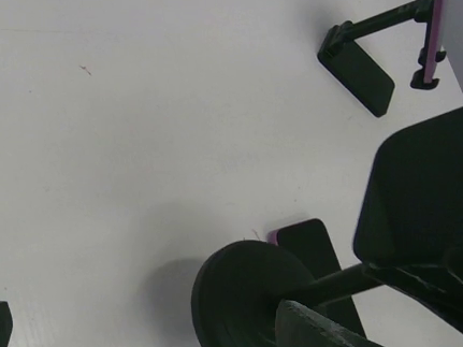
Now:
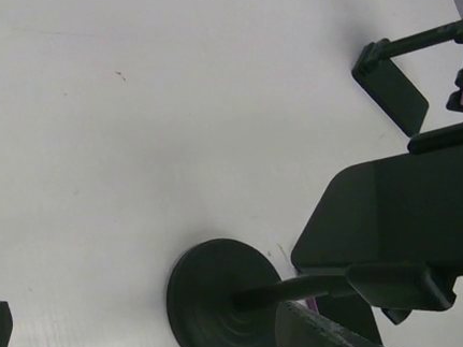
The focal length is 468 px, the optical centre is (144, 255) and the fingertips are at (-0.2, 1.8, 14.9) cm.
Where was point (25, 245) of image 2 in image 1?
[1, 247]
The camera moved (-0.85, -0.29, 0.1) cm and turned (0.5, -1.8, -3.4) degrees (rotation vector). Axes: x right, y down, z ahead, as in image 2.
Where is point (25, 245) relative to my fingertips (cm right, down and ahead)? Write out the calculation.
In image 1: (1, 247)
Lens distortion: small
With the camera's turn undone = (1, 247) rotated by (-0.5, 1.8, 3.4) degrees = (18, 243)
Disparity in x = 18 − 25 = -7 px, too small to triangulate
Depth by eye ≈ 33.2 cm
Right of the camera = (x − centre x) × depth ÷ focal length = (25 − 144) × 33.2 ÷ 468 = -8.4 cm
Down from the camera = (y − centre y) × depth ÷ focal length = (245 − 255) × 33.2 ÷ 468 = -0.7 cm
Offset = (right, down, depth) − fingertips = (-8.4, -0.7, 33.2) − (-0.2, 1.8, 14.9) = (-8.2, -2.5, 18.3) cm
Between the fingers? no
